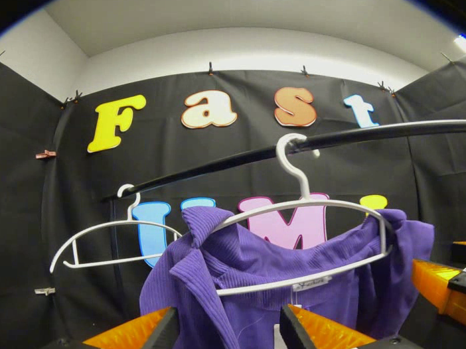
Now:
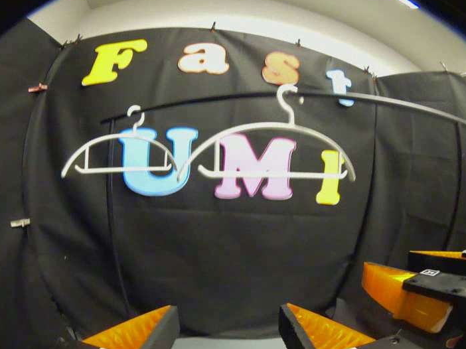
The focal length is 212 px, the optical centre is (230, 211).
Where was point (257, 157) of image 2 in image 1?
[287, 223]
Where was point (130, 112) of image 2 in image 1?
[121, 193]
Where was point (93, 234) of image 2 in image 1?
[118, 307]
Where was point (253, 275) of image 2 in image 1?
hidden
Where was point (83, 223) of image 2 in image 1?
[107, 296]
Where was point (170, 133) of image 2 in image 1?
[184, 206]
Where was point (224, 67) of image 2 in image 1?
[232, 116]
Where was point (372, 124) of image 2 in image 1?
[407, 149]
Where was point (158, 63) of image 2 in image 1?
[161, 121]
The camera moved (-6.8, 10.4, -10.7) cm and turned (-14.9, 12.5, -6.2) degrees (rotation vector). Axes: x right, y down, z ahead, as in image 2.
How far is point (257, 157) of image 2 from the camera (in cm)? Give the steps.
Match in image 1: (287, 223)
Lens distortion: too large to triangulate
Depth ≈ 90.2 cm
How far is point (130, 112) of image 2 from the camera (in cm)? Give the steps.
Match in image 1: (121, 193)
Lens distortion: too large to triangulate
Depth ≈ 45.9 cm
